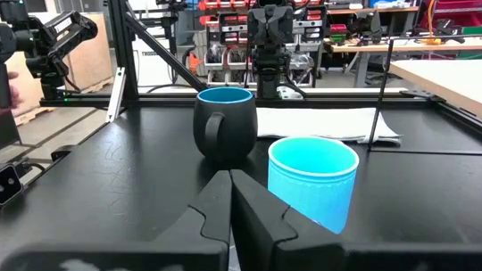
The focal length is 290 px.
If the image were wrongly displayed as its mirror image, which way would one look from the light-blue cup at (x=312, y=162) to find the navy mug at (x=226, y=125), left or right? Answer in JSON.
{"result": "right"}

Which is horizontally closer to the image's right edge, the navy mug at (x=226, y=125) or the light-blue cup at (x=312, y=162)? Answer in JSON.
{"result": "the light-blue cup"}

